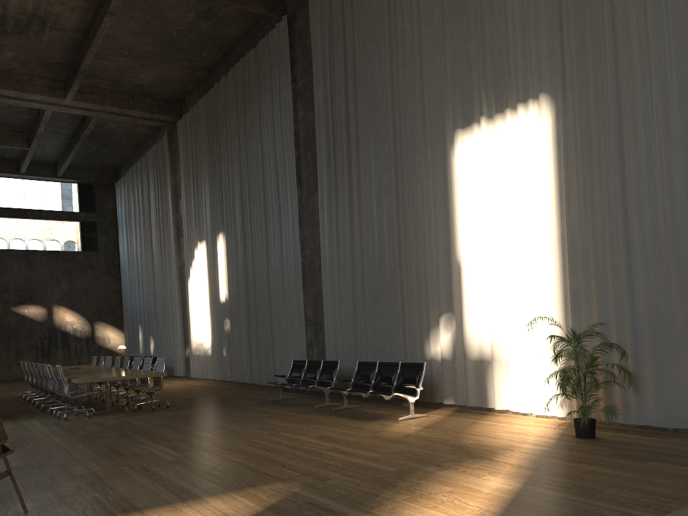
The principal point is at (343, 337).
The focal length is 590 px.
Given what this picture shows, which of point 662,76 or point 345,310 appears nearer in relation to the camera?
point 662,76

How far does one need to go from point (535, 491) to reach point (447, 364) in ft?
16.4

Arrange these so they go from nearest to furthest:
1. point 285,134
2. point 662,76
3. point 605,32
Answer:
point 662,76
point 605,32
point 285,134

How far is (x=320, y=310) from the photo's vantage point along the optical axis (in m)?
13.3

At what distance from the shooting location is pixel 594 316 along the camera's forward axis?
7510 millimetres

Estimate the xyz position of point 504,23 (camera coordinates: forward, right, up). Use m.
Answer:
(8.41, 2.28, 4.48)

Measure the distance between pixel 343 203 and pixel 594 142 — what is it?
560 cm

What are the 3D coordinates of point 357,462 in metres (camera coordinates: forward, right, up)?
(6.19, 0.14, -1.31)

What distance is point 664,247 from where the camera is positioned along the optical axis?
6.74 meters

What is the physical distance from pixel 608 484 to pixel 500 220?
4822 mm

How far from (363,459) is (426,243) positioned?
4.77 m

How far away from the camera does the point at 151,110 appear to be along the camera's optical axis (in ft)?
63.4

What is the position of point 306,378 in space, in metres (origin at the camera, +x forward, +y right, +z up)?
(11.35, -0.72, -0.78)

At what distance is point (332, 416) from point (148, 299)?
16.2 m

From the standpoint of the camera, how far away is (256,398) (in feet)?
42.8

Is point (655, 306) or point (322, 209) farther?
point (322, 209)

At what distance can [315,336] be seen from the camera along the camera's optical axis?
44.2ft

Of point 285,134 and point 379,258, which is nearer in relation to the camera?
point 379,258

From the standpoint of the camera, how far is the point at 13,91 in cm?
1712

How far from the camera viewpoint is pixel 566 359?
7.20 m

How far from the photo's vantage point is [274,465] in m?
6.26

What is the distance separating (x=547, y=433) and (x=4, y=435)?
5814 mm

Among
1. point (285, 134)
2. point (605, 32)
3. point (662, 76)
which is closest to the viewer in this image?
point (662, 76)
